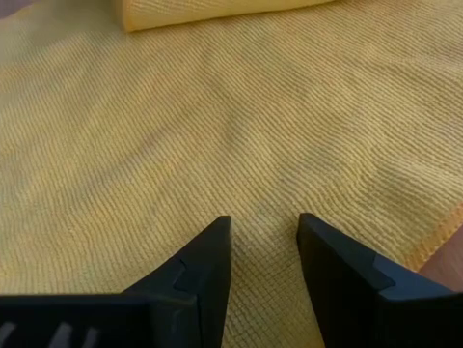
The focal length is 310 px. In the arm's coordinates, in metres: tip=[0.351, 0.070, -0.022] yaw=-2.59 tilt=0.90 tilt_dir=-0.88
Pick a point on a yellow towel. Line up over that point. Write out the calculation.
Yellow towel: pixel (346, 110)
Spot straight below the gripper: (269, 229)
Gap right in the picture ≈ 0.033 m
Gap up in the picture ≈ 0.049 m
Picture right, in the arm's axes = (cos(yaw), sin(yaw)) = (cos(-2.59), sin(-2.59)) = (-0.852, -0.524)
Picture up, in the arm's axes = (-sin(yaw), cos(yaw)) = (0.524, -0.852)
Move = gap right × picture right + gap up × picture up = 0.033 × (-0.852, -0.524) + 0.049 × (0.524, -0.852) = (-0.002, -0.059) m
Target = tip + move = (0.351, 0.070) + (-0.002, -0.059) = (0.349, 0.011) m
Length of the move = √((-0.002)² + (-0.059)²) = 0.059 m
Lined up before moving (within 0.02 m)? 0.059 ≥ 0.02, so no
